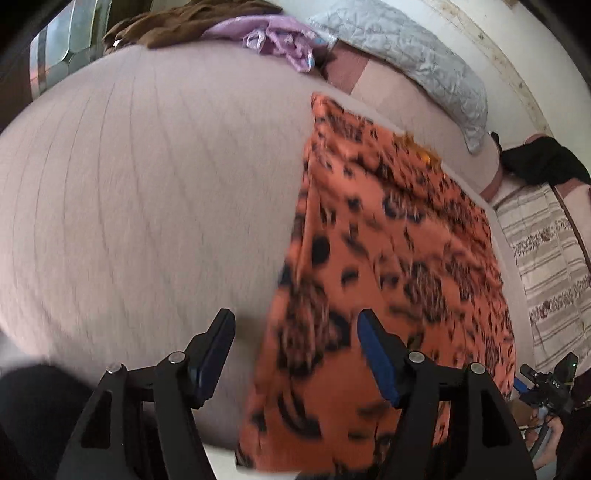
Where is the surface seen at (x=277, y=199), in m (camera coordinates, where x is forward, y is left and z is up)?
(0.178, 0.014, 0.042)

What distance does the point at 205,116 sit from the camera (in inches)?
7.75

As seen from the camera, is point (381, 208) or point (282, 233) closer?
point (282, 233)

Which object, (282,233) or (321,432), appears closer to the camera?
(321,432)

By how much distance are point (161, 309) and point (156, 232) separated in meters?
0.049

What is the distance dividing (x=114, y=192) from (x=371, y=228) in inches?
8.63

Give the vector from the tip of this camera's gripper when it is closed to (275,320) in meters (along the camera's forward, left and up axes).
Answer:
(0.001, 0.012, -0.006)

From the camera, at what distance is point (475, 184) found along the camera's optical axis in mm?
624

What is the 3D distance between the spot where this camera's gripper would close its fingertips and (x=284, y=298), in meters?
0.014

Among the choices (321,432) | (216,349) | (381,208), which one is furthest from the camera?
(381,208)

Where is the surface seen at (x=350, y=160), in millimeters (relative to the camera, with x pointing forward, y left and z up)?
(246, -65, 107)

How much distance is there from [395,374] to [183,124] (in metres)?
0.250

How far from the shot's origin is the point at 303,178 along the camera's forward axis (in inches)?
8.00

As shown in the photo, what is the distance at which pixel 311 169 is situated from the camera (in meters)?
0.213

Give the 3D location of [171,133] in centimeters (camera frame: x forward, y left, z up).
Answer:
(16.8, 11.5, 11.1)

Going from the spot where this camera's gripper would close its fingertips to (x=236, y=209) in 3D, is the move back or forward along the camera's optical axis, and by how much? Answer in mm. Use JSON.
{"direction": "forward", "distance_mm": 27}

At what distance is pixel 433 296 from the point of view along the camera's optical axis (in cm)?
20.1

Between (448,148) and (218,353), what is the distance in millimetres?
809

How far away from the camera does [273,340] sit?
126mm

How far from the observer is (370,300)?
0.167 meters

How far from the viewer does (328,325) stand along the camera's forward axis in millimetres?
144

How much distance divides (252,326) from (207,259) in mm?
48

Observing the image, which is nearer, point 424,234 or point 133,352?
point 133,352

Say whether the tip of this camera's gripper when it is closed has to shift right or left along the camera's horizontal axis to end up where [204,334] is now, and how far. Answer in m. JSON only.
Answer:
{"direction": "left", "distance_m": 0.039}

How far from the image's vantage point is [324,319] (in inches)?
5.72

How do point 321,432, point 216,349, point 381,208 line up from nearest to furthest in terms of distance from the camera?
point 216,349, point 321,432, point 381,208

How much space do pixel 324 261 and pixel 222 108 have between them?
8.13 inches
